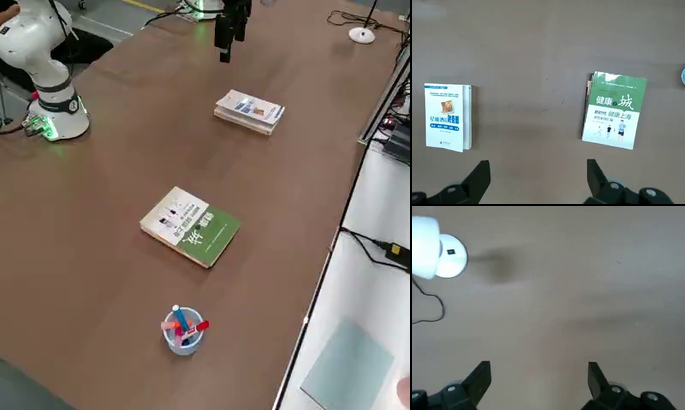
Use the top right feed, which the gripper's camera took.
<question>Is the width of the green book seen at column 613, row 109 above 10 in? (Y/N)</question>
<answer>N</answer>
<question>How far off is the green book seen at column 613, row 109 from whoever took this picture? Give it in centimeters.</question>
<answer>about 55.8 cm</answer>
